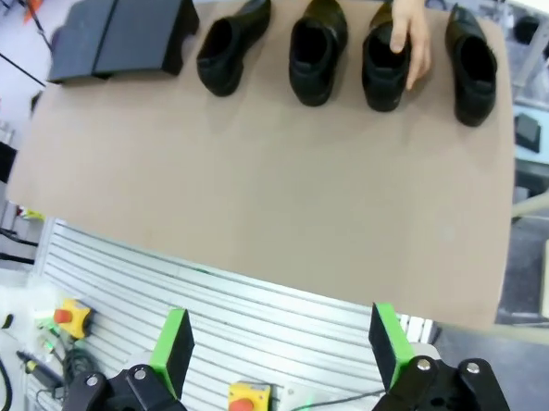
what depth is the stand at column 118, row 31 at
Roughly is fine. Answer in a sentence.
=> I'd say 66 centimeters.
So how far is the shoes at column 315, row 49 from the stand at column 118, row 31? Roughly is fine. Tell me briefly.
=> ~47 centimeters
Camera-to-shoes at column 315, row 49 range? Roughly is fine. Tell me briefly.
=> Around 55 centimeters.
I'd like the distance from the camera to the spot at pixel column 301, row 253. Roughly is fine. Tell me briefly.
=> Roughly 52 centimeters.
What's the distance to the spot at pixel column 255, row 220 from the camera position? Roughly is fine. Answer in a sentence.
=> The spot at pixel column 255, row 220 sits about 55 centimeters away.
